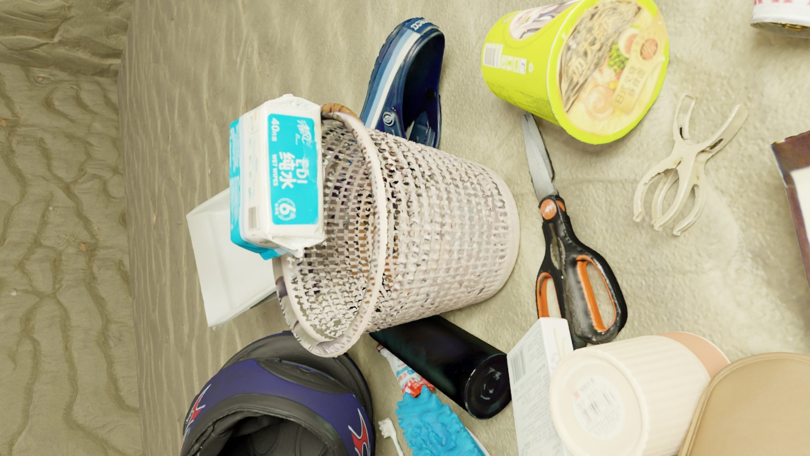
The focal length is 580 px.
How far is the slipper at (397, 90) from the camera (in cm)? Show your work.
Edges: (414, 17), (416, 143)
Physical span parallel to the image plane ≈ 14.5 cm
Span in the image = √((416 − 414)² + (143 − 17)²) = 126 px
Depth = focal length × physical span / span in the image = 580 × 14.5 / 126 = 66.7 cm
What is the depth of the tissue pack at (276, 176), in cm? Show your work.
Edges: (275, 98), (279, 255)
Physical span parallel to the image plane ≈ 13.8 cm
Span in the image = √((279 − 275)² + (255 − 98)²) = 157 px
Depth = focal length × physical span / span in the image = 580 × 13.8 / 157 = 51.0 cm
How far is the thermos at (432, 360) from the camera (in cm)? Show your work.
Edges: (385, 328), (500, 412)
Physical span parallel to the image plane ≈ 15.9 cm
Span in the image = √((500 − 385)² + (412 − 328)²) = 142 px
Depth = focal length × physical span / span in the image = 580 × 15.9 / 142 = 64.9 cm
